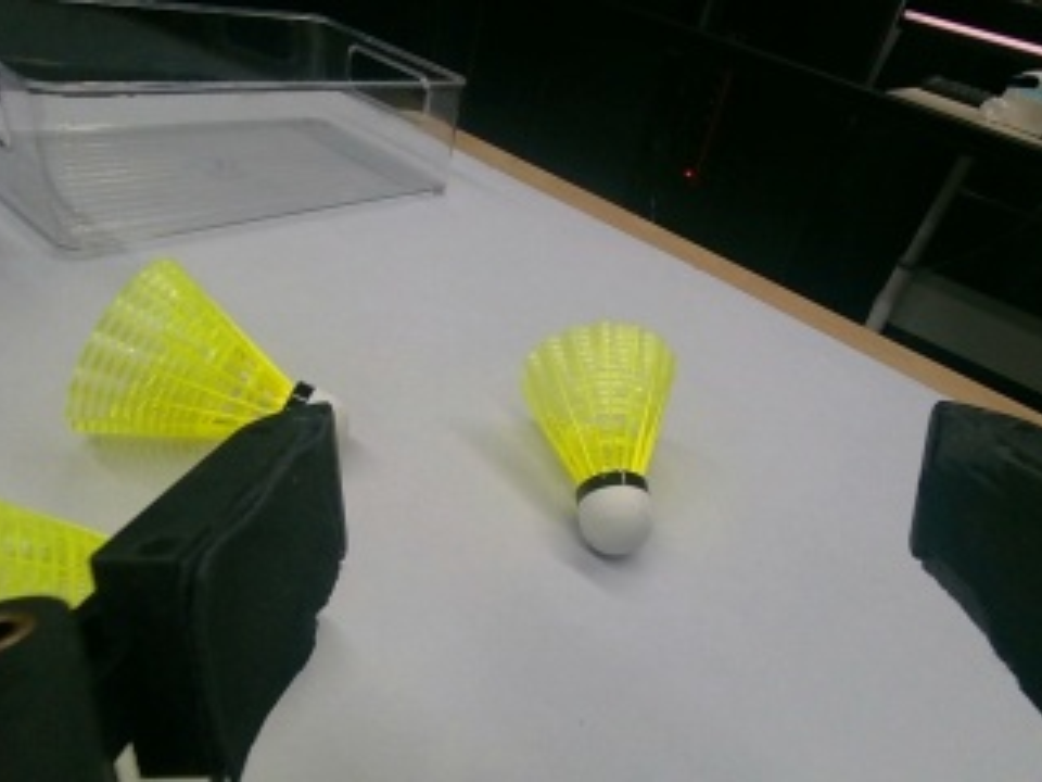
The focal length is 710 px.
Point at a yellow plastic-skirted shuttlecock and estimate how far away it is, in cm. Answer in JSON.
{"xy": [17, 555], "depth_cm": 14.1}
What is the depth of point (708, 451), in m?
0.322
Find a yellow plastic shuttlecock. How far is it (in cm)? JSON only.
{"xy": [604, 366], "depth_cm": 26.5}
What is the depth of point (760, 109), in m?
1.825
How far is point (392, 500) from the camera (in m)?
0.250
